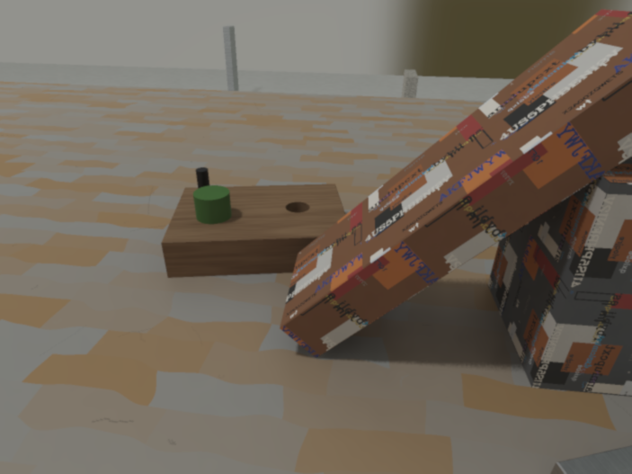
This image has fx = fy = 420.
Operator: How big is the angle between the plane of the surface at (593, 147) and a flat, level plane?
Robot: 90 degrees
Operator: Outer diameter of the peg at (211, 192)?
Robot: 22 mm
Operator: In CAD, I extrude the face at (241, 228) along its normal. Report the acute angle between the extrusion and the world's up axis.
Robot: 0 degrees
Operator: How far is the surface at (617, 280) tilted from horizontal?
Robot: 90 degrees
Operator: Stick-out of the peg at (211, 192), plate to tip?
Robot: 16 mm
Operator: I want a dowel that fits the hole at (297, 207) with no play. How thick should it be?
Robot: 16 mm
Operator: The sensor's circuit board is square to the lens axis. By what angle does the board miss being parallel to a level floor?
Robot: 60 degrees
